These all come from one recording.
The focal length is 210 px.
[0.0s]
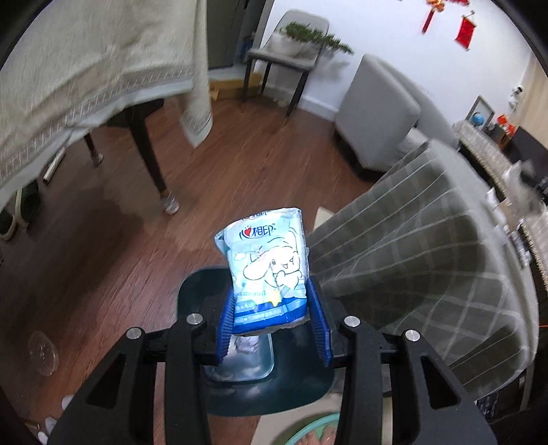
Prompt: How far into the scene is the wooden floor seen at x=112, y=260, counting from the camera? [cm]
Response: 50.7 cm

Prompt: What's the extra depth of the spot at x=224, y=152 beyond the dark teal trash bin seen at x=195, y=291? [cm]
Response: 60.3 cm

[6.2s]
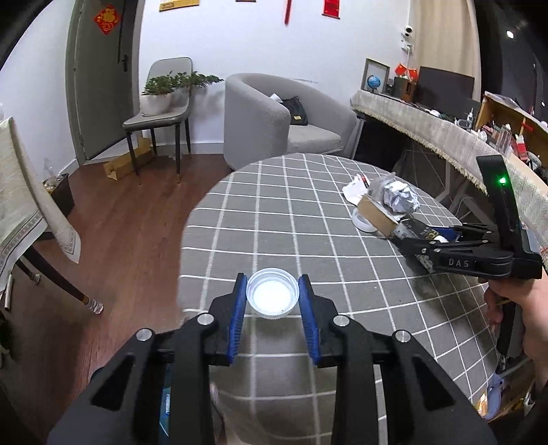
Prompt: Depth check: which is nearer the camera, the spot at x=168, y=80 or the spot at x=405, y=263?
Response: the spot at x=405, y=263

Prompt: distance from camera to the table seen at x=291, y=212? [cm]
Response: 25.5 cm

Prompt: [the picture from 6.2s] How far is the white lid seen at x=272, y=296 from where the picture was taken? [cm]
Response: 11.9 cm

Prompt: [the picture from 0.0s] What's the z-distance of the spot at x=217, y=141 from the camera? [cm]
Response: 97.2 cm

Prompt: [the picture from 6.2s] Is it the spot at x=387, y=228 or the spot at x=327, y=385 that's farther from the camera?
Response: the spot at x=387, y=228

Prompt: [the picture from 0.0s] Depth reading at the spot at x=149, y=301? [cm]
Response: 48.1 cm

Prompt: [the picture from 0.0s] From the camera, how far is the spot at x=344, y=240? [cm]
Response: 38.4 cm

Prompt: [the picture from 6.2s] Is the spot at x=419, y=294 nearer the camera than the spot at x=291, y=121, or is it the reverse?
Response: the spot at x=419, y=294

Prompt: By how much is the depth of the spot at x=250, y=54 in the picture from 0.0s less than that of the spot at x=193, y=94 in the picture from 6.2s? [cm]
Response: 34.5 cm

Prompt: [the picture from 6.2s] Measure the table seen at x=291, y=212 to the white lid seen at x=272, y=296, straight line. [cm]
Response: 15.0 cm

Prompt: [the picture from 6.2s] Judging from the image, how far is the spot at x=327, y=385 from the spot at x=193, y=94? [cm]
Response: 173.5 cm

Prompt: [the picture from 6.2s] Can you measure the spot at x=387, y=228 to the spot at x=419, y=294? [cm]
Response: 8.9 cm

